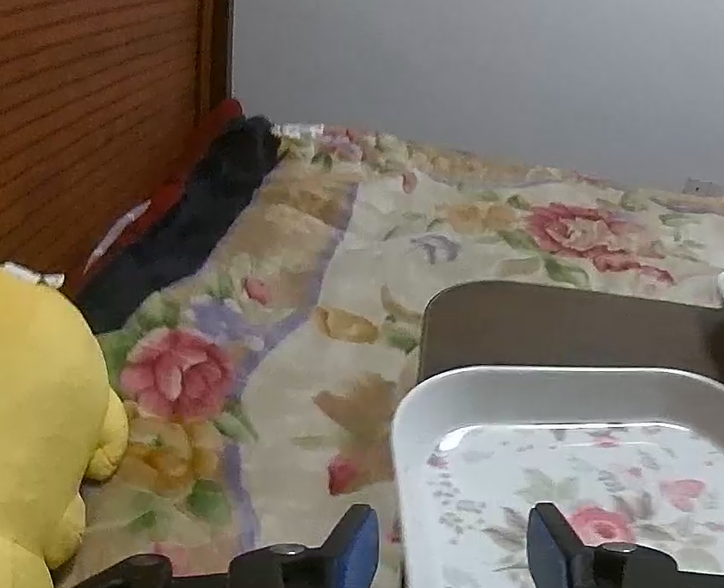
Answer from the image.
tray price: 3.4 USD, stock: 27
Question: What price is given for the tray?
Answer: 3.4 USD

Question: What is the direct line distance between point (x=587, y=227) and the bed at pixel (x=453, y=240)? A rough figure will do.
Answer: Around 273 millimeters, point to point.

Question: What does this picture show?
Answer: A robot gripper is held over a bed with a floral cover, with a white flower-patterned tray and a soft yellow object on it.

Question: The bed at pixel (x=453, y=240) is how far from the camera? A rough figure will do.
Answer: Its depth is about 966 millimeters.

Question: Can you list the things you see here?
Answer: Floral bedspread, yellow plush object, floral tray, dark fabric, gripper fingers, wooden panel, wall

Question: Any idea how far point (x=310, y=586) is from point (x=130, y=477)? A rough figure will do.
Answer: Straight line: 446 millimeters.

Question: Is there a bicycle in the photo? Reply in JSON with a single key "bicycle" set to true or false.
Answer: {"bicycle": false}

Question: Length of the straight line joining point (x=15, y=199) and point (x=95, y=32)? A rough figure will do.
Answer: 237 millimeters or so.

